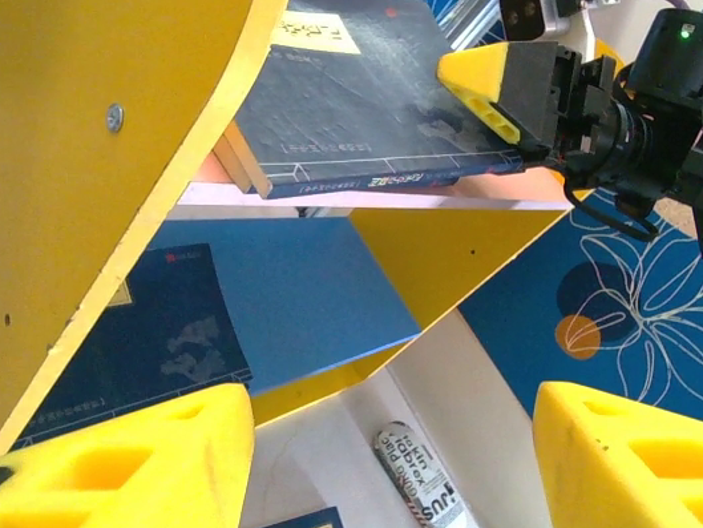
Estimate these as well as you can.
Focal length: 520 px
If your eyes travel down the frame, which of the shelved book at (347, 109) or the yellow label at (306, 29) is the final one they meet? the shelved book
Cropping slivers off the image's lower edge, which object is lost sooner, the shelved book at (347, 109) or the yellow label at (306, 29)? the shelved book
